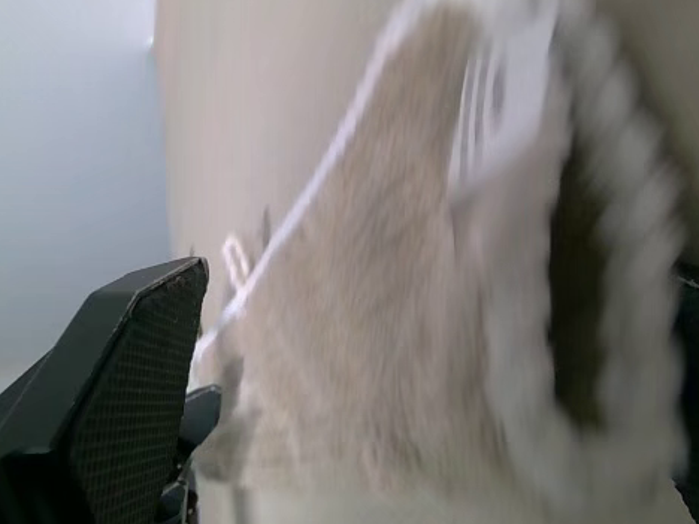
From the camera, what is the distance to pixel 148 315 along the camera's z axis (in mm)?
75

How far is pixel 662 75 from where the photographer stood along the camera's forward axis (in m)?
0.080

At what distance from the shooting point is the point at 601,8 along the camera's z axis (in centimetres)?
8.6

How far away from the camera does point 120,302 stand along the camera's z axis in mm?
72

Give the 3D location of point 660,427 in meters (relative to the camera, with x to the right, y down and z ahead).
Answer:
(0.042, 0.022, 0.080)

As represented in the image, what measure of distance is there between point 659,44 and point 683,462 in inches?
2.23

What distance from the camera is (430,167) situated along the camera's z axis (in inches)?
4.82

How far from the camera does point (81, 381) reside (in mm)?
62

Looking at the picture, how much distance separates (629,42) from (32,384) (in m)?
0.088

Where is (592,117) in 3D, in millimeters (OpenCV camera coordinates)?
(36, -21, 86)

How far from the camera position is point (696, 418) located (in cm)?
7.6

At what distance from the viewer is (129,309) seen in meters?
0.071

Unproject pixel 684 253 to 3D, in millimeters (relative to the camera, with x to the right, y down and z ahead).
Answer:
(46, -1, 81)

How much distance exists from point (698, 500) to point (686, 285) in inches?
1.09

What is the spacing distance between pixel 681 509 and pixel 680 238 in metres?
0.038

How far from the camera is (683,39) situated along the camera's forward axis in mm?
77
